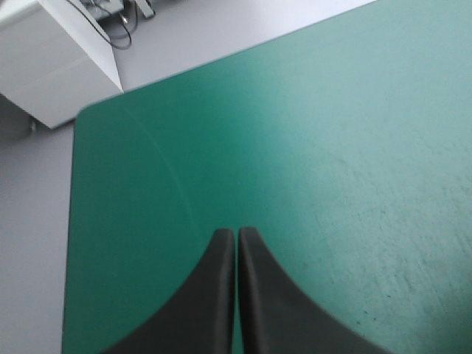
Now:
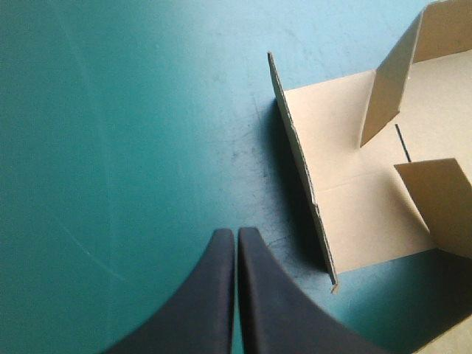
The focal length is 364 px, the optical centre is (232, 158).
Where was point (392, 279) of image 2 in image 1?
out of view
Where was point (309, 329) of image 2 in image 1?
on the gripper
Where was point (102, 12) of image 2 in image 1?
[192, 164]
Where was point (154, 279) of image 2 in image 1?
out of view
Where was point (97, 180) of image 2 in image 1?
hidden
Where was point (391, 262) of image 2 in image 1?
out of view
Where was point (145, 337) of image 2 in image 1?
on the gripper
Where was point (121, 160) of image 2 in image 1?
hidden
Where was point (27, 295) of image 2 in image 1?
out of view
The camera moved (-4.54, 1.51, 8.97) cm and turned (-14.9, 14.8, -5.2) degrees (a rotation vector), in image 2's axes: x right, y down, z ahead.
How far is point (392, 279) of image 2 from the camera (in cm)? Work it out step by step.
In image 1: out of view, so can't triangulate
Depth ≈ 31.2 cm
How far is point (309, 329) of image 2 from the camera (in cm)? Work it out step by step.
In image 1: it moves with the camera, so can't triangulate
Depth ≈ 6.5 cm
